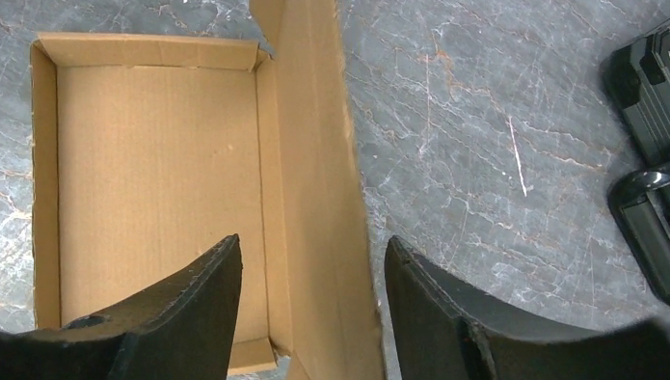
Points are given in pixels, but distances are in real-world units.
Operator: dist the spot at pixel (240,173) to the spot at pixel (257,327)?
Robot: about 0.106 m
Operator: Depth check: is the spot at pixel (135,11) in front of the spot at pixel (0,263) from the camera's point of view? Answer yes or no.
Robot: no
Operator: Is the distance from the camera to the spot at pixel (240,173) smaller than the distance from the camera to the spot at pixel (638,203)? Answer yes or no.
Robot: yes
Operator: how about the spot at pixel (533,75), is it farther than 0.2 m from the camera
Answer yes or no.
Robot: yes
